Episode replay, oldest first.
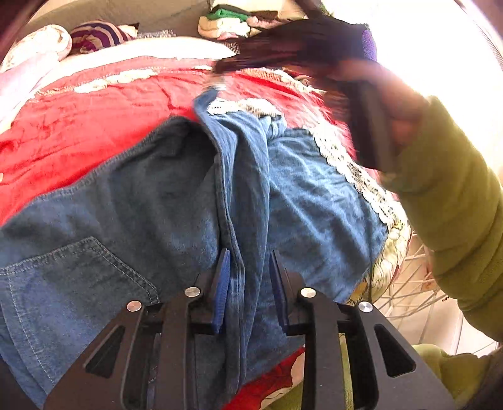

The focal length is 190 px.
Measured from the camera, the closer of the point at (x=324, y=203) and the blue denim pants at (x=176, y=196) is the blue denim pants at (x=176, y=196).
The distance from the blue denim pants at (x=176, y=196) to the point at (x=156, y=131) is 0.071 m.
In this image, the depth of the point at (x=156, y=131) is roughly 0.153 m.
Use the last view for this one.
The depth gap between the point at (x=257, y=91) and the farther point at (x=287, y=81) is 0.114 m.
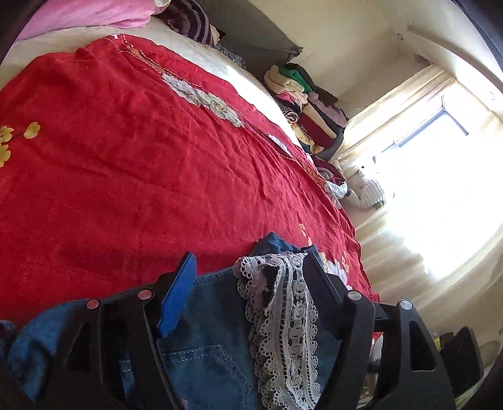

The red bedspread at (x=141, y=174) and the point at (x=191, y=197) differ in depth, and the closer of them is the red bedspread at (x=141, y=174).
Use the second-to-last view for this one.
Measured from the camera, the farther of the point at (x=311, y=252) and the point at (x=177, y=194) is the point at (x=311, y=252).
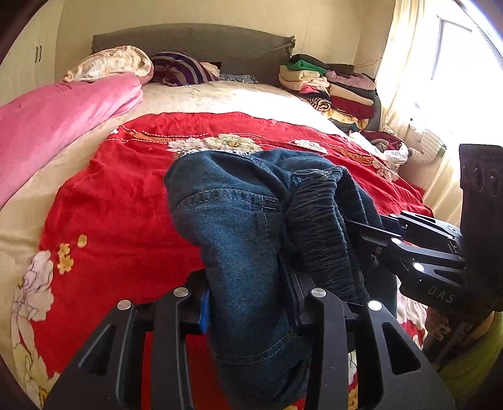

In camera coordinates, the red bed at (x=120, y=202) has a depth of 0.222 m.
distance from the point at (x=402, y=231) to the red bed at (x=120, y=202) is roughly 0.330 m
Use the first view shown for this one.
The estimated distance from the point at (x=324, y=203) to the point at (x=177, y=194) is 0.145 m.
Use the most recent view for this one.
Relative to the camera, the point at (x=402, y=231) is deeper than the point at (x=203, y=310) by 0.065 m.
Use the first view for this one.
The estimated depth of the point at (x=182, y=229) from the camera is 0.123 m.
